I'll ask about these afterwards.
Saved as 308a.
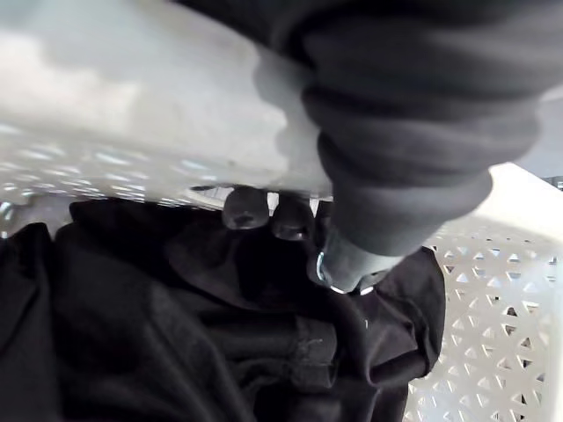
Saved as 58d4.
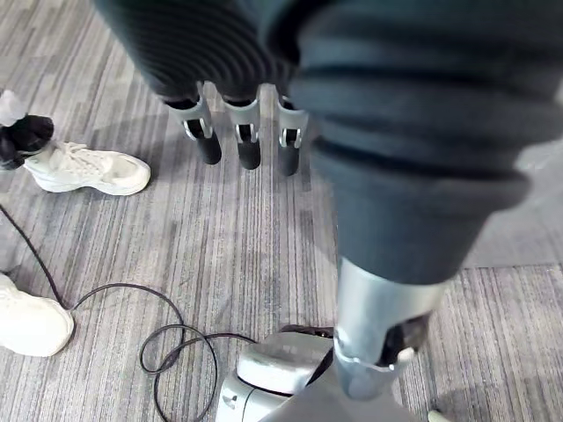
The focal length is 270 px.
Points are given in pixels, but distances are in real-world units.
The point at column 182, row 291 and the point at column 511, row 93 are 22.7 inches apart.
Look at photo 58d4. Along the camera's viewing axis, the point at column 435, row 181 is 2.9 inches out.
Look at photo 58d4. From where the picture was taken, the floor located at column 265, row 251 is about 22.5 inches away.
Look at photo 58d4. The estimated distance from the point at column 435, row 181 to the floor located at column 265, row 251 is 20.1 inches.
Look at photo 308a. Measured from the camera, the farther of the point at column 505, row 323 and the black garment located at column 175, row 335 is the point at column 505, row 323.
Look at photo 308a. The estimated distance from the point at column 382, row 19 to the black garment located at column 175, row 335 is 5.0 inches.
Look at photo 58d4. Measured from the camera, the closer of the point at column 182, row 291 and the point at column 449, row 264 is the point at column 449, row 264.
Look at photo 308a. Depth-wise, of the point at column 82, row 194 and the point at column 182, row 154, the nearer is the point at column 182, row 154.
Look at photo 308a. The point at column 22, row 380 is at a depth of 3.8 inches.
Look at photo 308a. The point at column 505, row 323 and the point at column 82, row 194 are 11.4 inches apart.
